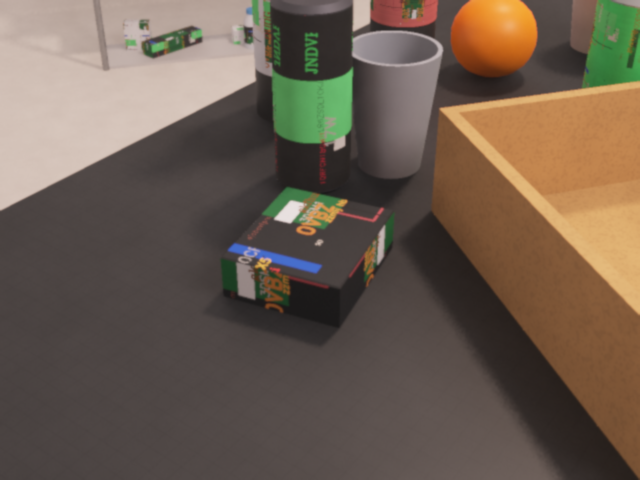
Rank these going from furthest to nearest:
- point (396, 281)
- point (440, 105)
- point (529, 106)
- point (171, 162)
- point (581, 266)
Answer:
point (440, 105) → point (171, 162) → point (529, 106) → point (396, 281) → point (581, 266)

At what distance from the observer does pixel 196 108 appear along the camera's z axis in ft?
7.467

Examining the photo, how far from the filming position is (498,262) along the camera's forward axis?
50.3 cm

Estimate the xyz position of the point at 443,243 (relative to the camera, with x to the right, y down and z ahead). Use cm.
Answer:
(7.9, 0.2, 55.7)

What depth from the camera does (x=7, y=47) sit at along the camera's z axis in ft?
8.648

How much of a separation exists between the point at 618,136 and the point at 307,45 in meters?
0.221

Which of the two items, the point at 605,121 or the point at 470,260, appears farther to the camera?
the point at 605,121

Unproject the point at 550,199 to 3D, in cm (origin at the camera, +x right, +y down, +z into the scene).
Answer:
(15.7, -2.8, 59.6)

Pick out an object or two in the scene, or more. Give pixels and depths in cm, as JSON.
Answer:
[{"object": "can", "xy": [312, 92], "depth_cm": 56.0}]

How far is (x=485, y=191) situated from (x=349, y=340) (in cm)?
11.7

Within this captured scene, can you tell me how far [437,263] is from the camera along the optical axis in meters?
0.539

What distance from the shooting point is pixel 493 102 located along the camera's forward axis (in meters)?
0.556

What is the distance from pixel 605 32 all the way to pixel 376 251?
0.237 meters

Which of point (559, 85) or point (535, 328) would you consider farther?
point (559, 85)

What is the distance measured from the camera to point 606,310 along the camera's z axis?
0.401 m

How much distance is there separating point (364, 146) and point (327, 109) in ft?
0.197

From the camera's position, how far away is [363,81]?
0.586 meters

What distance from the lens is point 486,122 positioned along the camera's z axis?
554mm
